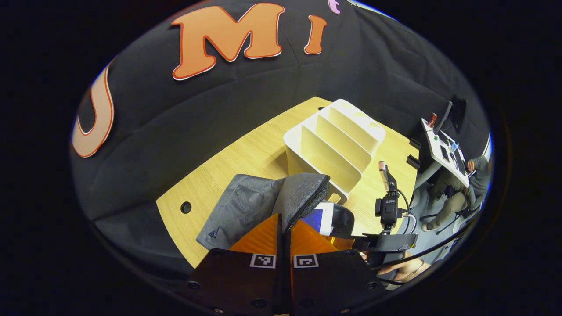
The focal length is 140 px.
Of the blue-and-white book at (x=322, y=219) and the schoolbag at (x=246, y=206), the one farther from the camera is the schoolbag.
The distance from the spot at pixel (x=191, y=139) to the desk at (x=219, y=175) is 19.6 centimeters.
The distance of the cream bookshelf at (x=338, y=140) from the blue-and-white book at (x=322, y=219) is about 36.1 centimeters.
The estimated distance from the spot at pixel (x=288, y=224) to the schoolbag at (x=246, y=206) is 33.4 centimeters.
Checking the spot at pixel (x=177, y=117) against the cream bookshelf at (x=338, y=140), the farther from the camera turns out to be the cream bookshelf at (x=338, y=140).
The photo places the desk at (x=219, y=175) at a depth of 51.5 centimeters.
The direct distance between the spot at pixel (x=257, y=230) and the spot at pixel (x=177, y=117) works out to 42.3 centimeters.
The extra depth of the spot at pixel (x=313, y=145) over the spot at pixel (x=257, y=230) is 34.3 centimeters.
